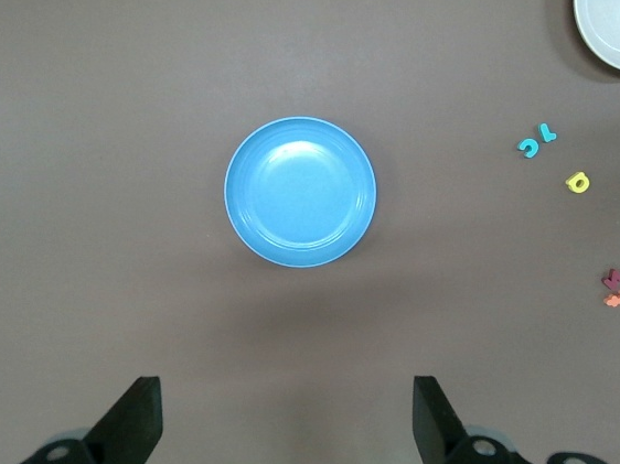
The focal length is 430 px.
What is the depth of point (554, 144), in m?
0.57
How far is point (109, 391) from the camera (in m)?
0.63
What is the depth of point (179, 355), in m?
0.62
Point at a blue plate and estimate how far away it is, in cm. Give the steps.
Location: (301, 183)
Opposite edges: (225, 192), (375, 192)
Span in the image = 375 - 225 = 150 px
Real span ≈ 19.6 cm
Distance = focal length · real span / span in the image = 430 · 19.6 / 150 = 56.2 cm
